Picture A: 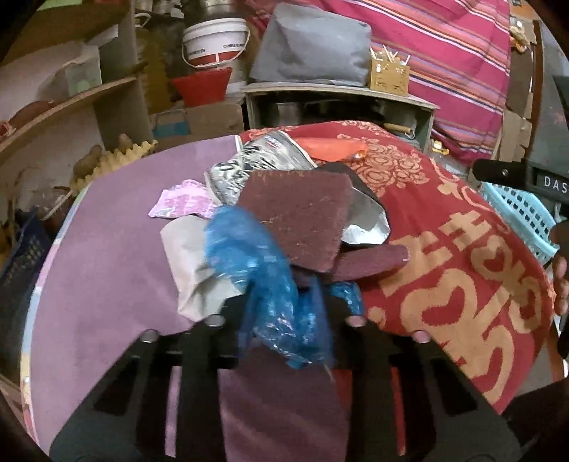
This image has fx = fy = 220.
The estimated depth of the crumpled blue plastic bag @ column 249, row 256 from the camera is 0.110 meters.
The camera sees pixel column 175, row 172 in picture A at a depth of 0.315 meters.
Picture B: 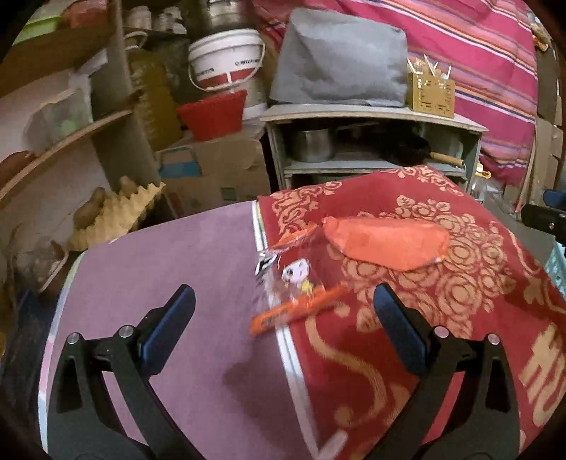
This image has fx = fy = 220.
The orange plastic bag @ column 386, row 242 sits 0.205 meters from the camera.
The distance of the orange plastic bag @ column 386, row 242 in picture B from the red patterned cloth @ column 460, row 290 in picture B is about 0.096 meters.
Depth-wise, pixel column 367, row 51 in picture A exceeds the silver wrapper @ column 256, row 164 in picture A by 0.358 meters.
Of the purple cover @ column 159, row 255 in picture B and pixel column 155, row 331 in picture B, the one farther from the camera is the purple cover @ column 159, row 255 in picture B.
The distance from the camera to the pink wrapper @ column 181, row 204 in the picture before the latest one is 0.228 meters.
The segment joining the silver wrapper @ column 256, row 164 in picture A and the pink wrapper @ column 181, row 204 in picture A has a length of 0.096 meters.
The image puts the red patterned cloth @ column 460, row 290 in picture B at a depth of 0.152 meters.
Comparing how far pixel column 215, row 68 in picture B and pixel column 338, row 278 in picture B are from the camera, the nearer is pixel column 338, row 278 in picture B.
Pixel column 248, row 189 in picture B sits 0.580 meters from the camera.
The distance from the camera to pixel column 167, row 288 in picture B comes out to 0.208 meters.
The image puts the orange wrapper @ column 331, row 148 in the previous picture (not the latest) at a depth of 0.327 meters.
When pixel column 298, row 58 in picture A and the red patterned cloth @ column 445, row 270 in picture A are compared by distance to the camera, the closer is the red patterned cloth @ column 445, row 270 in picture A.
